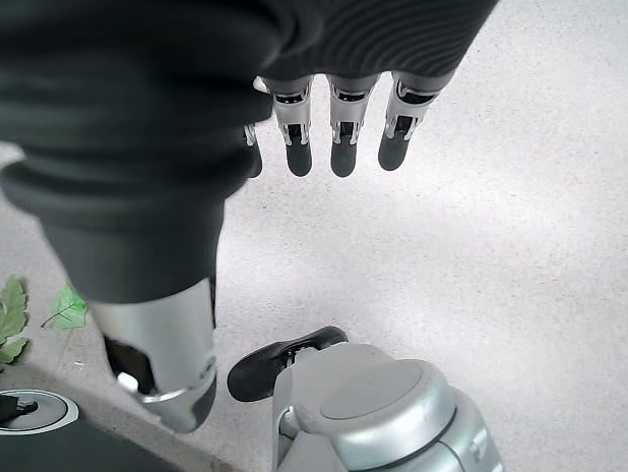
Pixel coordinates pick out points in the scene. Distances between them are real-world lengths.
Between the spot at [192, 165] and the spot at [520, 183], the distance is 61 centimeters.
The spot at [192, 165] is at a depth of 6 centimeters.
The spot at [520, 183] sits 54 centimeters from the camera.
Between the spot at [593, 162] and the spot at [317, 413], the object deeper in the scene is the spot at [593, 162].
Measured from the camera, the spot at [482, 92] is 57 centimeters away.
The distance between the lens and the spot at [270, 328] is 52 centimeters.
